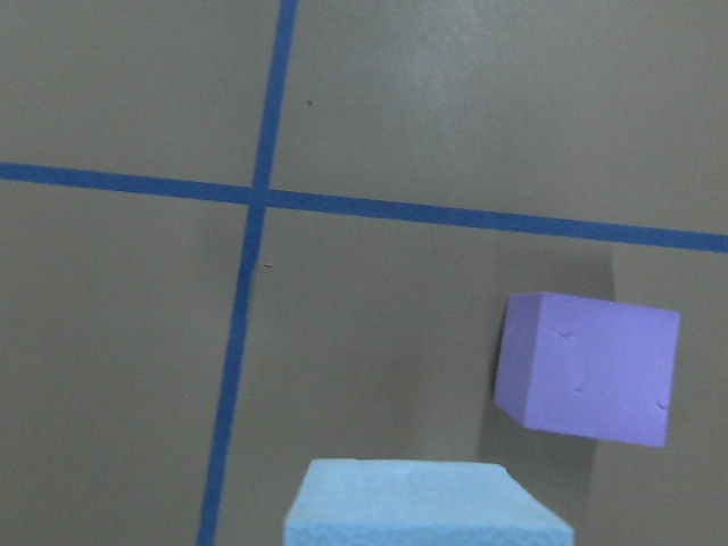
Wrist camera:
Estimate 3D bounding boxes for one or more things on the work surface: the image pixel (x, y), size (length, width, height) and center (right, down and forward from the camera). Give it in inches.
- purple cube: [598, 369]; [2.4, 2.2, 2.4]; [3.9, 1.6, 9.8] in

